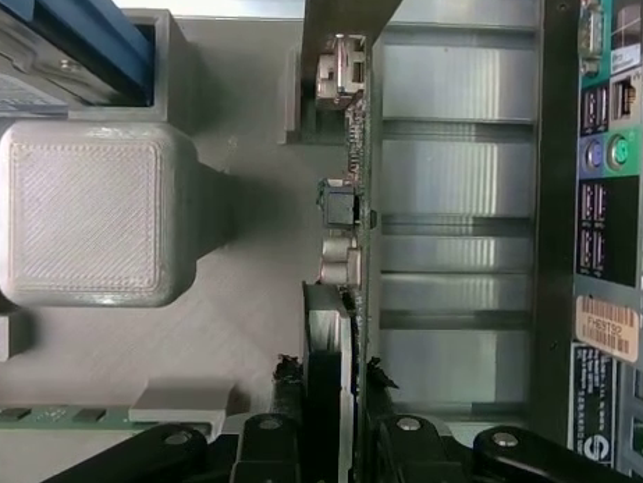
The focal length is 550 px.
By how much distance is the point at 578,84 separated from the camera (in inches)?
8.37

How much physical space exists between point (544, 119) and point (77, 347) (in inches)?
8.13

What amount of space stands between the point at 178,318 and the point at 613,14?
0.649 ft

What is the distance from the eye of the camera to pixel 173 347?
0.223m

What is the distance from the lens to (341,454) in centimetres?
12.8

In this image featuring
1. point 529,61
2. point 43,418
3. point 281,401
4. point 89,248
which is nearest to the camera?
point 89,248

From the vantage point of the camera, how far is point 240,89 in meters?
0.218

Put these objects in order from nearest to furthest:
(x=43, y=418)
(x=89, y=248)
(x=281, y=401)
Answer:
1. (x=89, y=248)
2. (x=281, y=401)
3. (x=43, y=418)

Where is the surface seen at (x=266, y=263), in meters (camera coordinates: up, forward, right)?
(-0.009, 0.223, -0.022)

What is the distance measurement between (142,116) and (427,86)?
118mm

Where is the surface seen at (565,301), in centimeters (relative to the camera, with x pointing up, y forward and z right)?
(-2.3, 22.0, 9.6)

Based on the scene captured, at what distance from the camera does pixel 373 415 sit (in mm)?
124

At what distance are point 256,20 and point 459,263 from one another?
13.2cm

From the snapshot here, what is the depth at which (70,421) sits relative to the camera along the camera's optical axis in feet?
0.674

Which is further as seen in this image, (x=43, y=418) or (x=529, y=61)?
(x=529, y=61)

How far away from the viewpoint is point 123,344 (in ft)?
0.725

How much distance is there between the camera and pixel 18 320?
0.212 meters

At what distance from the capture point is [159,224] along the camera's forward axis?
0.081 m

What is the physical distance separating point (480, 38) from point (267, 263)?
130 millimetres

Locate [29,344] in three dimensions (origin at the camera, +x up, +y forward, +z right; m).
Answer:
(-0.041, 0.218, -0.117)

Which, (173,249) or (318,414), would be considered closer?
(173,249)

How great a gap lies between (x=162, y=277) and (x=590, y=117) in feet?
0.607
